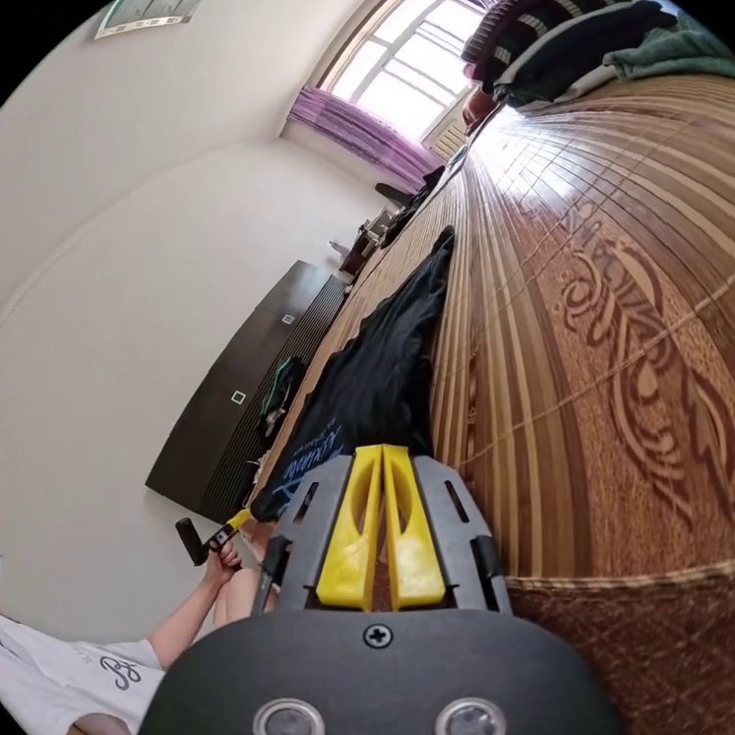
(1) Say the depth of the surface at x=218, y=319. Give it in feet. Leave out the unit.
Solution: 8.1
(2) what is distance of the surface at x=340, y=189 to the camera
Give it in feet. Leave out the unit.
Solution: 14.1
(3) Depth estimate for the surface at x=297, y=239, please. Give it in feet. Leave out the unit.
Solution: 11.1
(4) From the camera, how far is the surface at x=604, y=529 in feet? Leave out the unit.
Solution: 0.2
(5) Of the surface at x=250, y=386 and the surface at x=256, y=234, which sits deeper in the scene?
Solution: surface at x=256, y=234
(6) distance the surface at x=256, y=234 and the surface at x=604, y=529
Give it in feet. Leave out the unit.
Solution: 12.3
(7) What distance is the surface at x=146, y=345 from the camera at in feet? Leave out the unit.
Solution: 6.7
